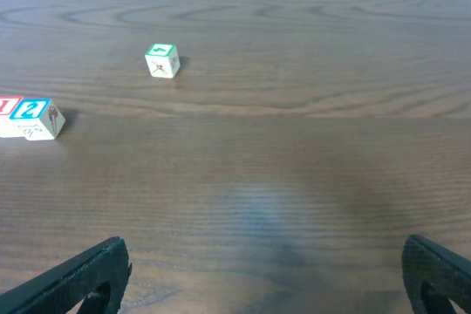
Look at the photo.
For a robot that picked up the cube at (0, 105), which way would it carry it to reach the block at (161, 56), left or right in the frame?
right
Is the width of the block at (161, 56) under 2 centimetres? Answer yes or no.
no
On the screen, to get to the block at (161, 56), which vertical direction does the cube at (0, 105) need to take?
up
